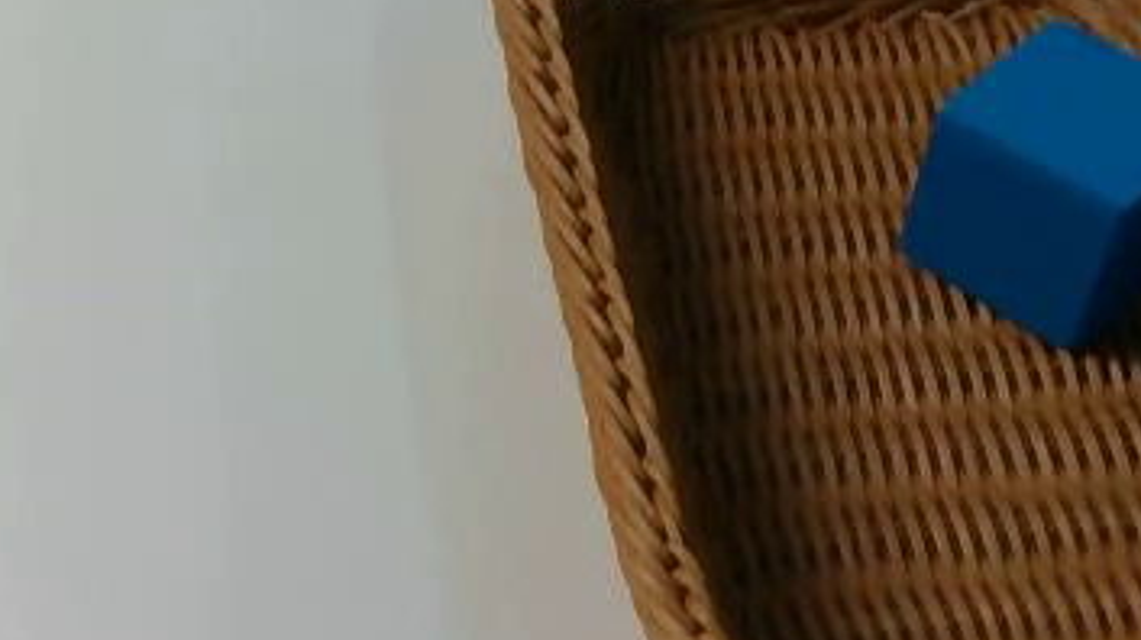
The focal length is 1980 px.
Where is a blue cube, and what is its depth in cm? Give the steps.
Location: (1071, 156)
Opposite edges: (993, 309), (1130, 52)
Size in pixels = sqrt((1130 - 993)^2 + (309 - 52)^2) = 291 px
True size ≈ 7.1 cm
Depth = focal length * true size / size in pixels = 1980 * 7.1 / 291 = 48.3 cm
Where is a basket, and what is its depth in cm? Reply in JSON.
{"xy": [942, 557], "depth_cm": 46.5}
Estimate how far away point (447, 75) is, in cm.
59.8
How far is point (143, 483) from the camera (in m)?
0.502
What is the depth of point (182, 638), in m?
0.471
